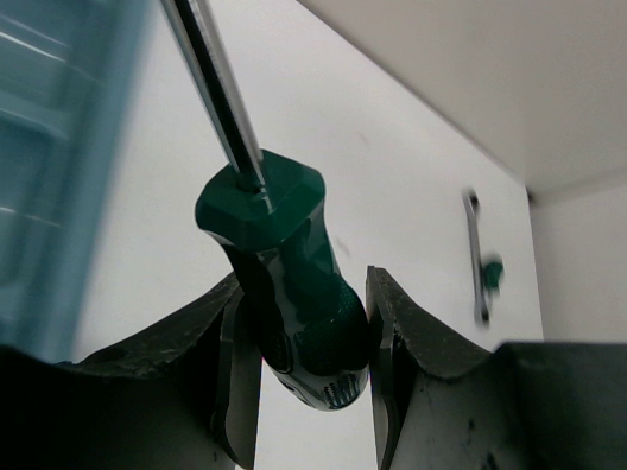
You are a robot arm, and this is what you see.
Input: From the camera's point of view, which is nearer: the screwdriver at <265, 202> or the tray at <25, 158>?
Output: The screwdriver
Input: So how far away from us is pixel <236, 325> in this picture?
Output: 9.9 cm
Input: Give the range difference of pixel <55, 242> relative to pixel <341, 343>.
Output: 15.6 cm
